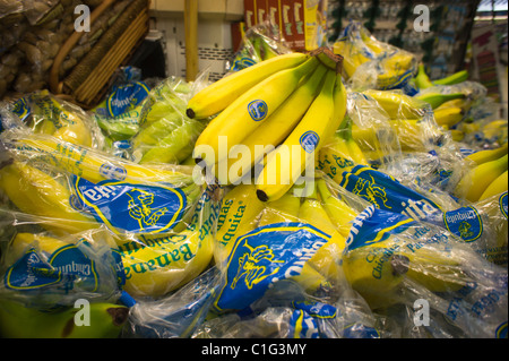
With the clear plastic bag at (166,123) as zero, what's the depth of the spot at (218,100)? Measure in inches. -3 inches
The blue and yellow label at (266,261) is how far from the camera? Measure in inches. 12 inches
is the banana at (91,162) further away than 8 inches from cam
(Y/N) Y
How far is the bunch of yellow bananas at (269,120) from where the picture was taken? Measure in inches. 16 inches
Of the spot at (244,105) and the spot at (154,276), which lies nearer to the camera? The spot at (154,276)
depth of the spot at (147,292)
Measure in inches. 13 inches
